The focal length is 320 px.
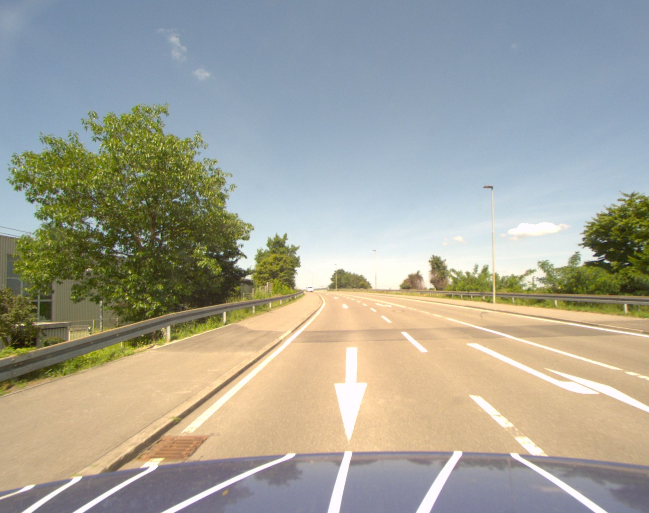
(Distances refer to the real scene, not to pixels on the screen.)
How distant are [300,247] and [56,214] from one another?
4525 cm

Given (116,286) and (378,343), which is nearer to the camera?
(378,343)

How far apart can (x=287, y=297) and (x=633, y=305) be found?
71.1 ft

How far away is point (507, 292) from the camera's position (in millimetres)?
21402

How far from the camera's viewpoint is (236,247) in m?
22.7

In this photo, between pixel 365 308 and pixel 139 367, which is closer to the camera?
pixel 139 367

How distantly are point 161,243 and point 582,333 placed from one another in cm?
1818

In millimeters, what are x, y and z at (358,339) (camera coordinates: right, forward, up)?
(1091, 9726, -2559)

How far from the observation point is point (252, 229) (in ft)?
51.8

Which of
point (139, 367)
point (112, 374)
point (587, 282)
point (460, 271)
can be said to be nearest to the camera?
point (112, 374)

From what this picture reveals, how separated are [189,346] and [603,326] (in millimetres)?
12904

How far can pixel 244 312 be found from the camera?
16.2m

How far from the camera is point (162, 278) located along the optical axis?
16.1 meters

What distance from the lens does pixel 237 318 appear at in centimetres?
1426

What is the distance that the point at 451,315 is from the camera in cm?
1623

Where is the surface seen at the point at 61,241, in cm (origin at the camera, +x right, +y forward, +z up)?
(-913, 1223, 46)

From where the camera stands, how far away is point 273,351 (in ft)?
26.9

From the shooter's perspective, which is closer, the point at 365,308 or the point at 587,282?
the point at 587,282

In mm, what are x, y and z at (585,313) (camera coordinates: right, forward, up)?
(11524, 13253, -2474)

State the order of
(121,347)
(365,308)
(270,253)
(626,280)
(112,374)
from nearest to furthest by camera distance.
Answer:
(112,374) → (121,347) → (626,280) → (365,308) → (270,253)

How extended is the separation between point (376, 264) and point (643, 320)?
49.7 meters

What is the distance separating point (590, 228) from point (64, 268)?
23.9 meters

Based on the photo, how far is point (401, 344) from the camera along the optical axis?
875 centimetres
